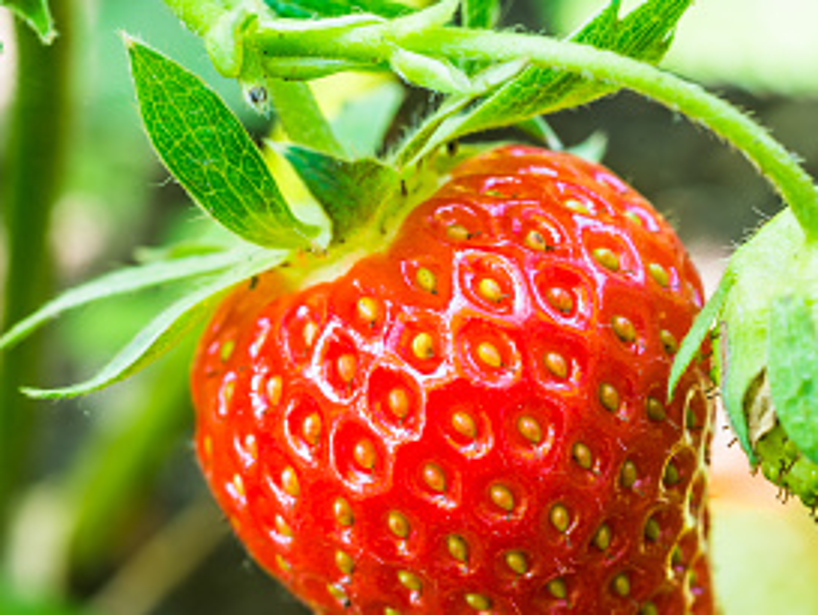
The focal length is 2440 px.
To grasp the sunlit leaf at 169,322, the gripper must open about 0.004 metres.
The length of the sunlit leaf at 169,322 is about 0.017 metres.
